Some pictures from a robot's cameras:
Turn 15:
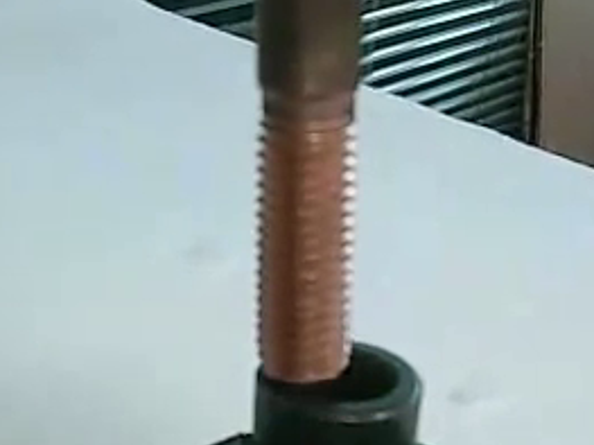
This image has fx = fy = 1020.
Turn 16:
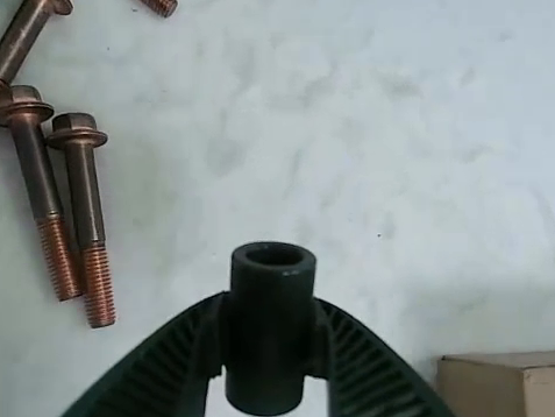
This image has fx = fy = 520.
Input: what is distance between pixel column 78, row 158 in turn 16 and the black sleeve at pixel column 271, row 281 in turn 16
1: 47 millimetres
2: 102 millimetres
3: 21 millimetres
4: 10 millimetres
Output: 2: 102 millimetres
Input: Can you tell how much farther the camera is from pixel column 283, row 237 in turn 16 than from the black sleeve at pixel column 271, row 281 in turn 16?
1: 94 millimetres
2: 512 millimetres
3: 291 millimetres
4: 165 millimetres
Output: 1: 94 millimetres
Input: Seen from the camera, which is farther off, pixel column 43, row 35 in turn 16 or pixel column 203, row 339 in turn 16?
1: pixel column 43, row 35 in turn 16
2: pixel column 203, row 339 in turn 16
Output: 1: pixel column 43, row 35 in turn 16
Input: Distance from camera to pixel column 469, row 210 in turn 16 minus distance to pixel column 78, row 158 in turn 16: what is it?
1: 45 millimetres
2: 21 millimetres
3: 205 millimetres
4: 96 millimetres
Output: 1: 45 millimetres
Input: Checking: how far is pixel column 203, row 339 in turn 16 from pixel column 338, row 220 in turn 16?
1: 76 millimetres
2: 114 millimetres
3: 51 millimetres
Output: 2: 114 millimetres
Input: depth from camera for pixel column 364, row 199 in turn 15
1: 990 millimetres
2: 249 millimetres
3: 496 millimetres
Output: 3: 496 millimetres
